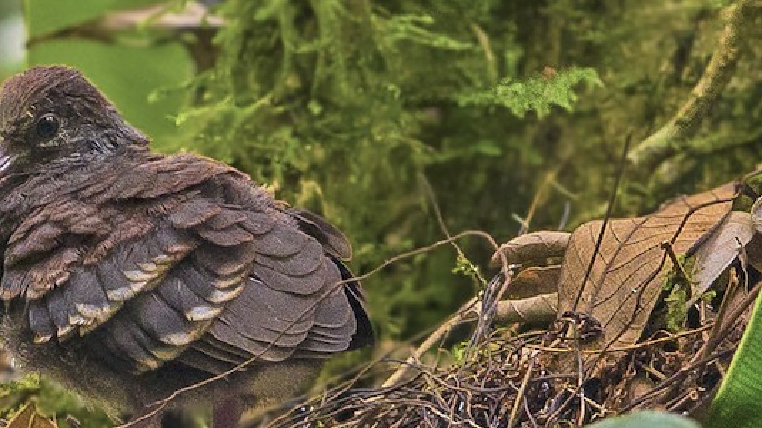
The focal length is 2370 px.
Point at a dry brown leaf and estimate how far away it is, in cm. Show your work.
Pixel: (635, 261)
Edges: (561, 311), (735, 184)
Size in the image = sqrt((735 - 561)^2 + (311 - 184)^2) = 215 px
True size ≈ 7.4 cm
Distance = focal length * true size / size in the image = 2370 * 7.4 / 215 = 81.6 cm
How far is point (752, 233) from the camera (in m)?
0.78
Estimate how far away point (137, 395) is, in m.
0.83
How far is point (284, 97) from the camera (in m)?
0.99
